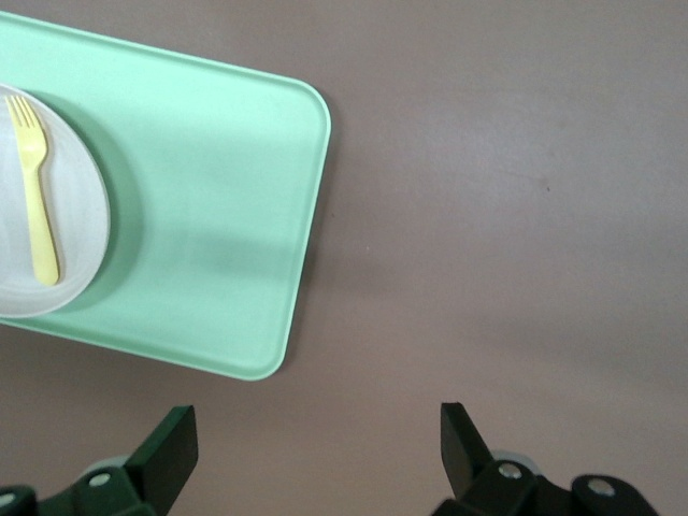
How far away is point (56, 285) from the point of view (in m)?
0.38

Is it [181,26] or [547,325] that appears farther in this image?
[547,325]

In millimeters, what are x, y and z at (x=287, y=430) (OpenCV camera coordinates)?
(-58, 168, 409)

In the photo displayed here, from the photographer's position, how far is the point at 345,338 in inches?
14.96

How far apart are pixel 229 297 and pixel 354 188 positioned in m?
0.15

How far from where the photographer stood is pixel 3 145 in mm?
347

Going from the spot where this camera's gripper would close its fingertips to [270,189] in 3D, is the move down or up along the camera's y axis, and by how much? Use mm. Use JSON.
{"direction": "up", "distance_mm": 118}

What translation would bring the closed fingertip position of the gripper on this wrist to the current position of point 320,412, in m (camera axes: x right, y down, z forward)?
(-0.014, 0.088, 0.237)

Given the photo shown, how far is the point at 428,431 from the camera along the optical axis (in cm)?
39.9

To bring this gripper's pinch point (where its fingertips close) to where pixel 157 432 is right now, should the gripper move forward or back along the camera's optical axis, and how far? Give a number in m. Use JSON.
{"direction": "back", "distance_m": 0.036}

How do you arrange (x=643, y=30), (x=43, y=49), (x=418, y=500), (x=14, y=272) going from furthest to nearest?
(x=418, y=500) > (x=14, y=272) > (x=43, y=49) > (x=643, y=30)

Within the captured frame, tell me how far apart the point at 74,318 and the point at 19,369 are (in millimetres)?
89

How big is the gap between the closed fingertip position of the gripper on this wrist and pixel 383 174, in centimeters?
22.4

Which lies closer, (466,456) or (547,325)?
(466,456)

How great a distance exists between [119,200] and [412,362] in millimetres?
297

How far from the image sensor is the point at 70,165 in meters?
0.35

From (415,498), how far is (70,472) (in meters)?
0.36

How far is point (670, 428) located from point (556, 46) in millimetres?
355

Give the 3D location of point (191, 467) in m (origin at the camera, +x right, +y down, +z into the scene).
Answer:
(-0.055, 0.073, 0.145)

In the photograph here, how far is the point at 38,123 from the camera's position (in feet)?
1.10

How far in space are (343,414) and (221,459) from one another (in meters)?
0.14

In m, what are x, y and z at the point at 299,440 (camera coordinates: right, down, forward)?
(-0.047, 0.179, 0.411)

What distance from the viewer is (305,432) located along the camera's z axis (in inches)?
16.07

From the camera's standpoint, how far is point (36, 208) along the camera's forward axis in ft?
1.16

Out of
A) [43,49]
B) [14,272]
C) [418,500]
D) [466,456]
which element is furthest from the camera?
[418,500]

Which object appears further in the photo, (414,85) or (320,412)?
(320,412)

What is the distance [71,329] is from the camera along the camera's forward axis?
0.39 m
